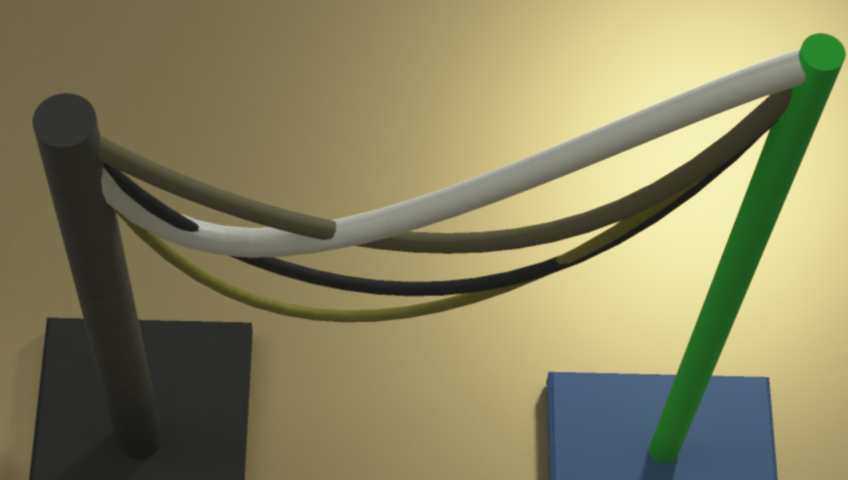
<question>Is the distance from the camera to the point at [86, 192] greater than the distance to the point at [231, 351]? Yes or no?</question>
<answer>no</answer>
<question>Find the distance between the point at [241, 185] and the point at [205, 294]. Answer in mm. Roughly is fine.</question>
<answer>61</answer>
<question>For the log: distance between the point at [669, 427] and the point at [50, 218]? Answer in mm. Roughly is fine.</question>
<answer>311</answer>
<question>the point at [50, 218] vs the point at [292, 249], which is further away</question>
<answer>point at [50, 218]</answer>
<question>Depth reading at the point at [241, 185]? Answer in mm. Roughly is fine.</question>
<answer>930</answer>
<question>Could you estimate how far the point at [669, 427] is from the camera? Answer in mm. Roughly is fine.</question>
<answer>821</answer>
